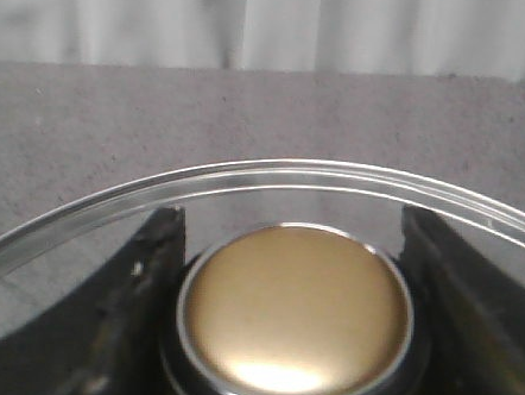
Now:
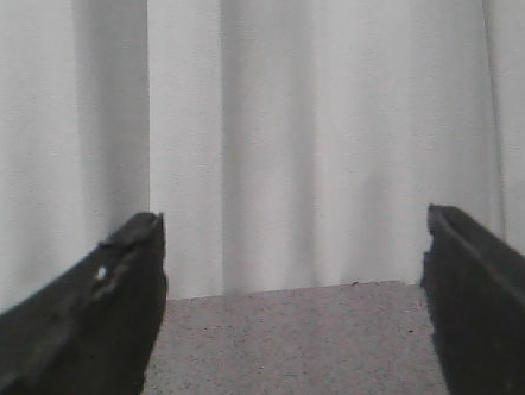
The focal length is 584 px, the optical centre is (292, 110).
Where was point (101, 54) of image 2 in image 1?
out of view
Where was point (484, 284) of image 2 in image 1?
on the gripper
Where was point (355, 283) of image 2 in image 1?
[453, 76]
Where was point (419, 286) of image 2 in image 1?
[523, 84]
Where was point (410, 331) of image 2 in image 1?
[511, 119]
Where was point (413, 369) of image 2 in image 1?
[513, 150]
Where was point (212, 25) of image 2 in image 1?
out of view
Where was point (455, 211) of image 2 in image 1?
on the gripper
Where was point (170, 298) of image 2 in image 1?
[262, 68]
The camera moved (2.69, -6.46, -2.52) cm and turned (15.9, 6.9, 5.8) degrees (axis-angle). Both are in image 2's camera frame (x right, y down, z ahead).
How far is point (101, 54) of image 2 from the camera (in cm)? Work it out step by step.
Same point in image 1: out of view, so can't triangulate
Depth by eye ≈ 57.2 cm
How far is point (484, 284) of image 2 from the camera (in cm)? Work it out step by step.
Same point in image 1: it moves with the camera, so can't triangulate
Depth by eye ≈ 8.6 cm
